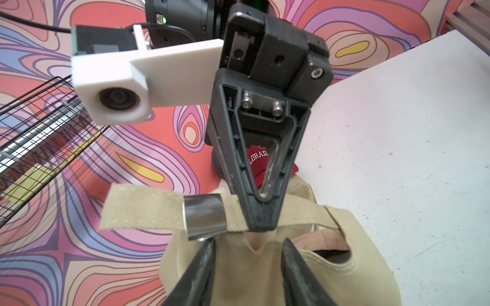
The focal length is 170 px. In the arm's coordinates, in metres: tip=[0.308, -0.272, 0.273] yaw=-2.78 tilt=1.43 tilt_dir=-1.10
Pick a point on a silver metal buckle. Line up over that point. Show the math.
Silver metal buckle: at (205, 216)
Spot straight below the gripper: (246, 247)
Gap right in the image ≈ 0.002 m
Gap up in the image ≈ 0.000 m
Image right, in the arm's axes = (cos(yaw), sin(yaw)) = (cos(-2.78), sin(-2.78)) = (-0.935, -0.354)
Image up, in the arm's axes = (-sin(yaw), cos(yaw)) = (0.354, -0.935)
Move = gap right × image right + gap up × image up = 0.002 × (-0.935, -0.354) + 0.000 × (0.354, -0.935) = (-0.002, -0.001) m
Target = tip + move = (0.308, -0.272) + (-0.002, -0.001) = (0.306, -0.273) m
Length of the move = √((-0.002)² + (-0.001)²) = 0.002 m
Lined up to begin with (within 0.02 m)? 0.002 < 0.02, so yes
